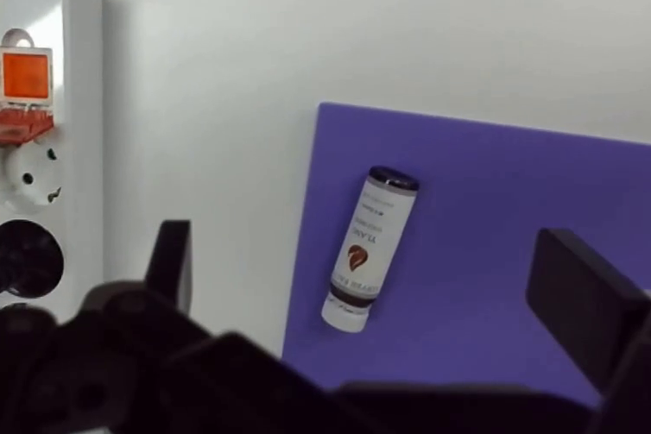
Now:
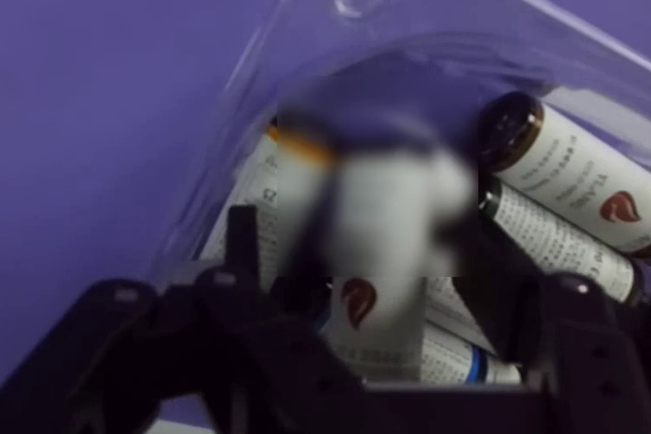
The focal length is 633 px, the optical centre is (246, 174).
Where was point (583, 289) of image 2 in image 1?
on the gripper
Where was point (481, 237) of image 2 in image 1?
on the gripper
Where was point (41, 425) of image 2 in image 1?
on the gripper
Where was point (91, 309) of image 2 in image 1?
on the gripper
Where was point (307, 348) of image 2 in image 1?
on the gripper
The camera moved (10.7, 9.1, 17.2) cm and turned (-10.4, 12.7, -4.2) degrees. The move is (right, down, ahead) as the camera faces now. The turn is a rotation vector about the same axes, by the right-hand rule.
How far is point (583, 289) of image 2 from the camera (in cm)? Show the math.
Match in image 1: it moves with the camera, so can't triangulate
Depth: about 12.3 cm
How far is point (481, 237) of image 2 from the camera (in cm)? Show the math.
Match in image 1: it moves with the camera, so can't triangulate
Depth: about 15.3 cm
